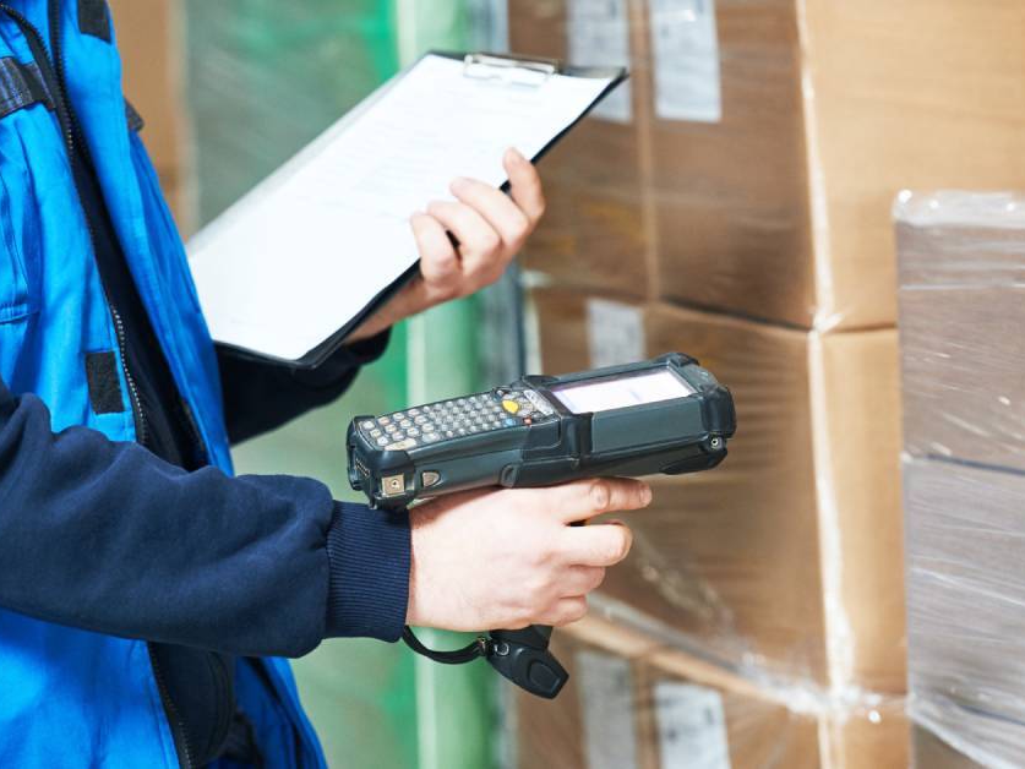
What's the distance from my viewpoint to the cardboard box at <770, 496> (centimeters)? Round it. 155 cm.
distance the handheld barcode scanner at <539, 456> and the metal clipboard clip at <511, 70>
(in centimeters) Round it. 36 cm.
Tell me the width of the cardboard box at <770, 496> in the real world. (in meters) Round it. 0.32 m.
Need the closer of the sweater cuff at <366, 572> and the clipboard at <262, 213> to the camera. The sweater cuff.
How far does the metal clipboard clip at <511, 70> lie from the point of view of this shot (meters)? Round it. 1.40 m.
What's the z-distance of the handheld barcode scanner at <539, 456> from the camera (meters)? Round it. 1.14 m.
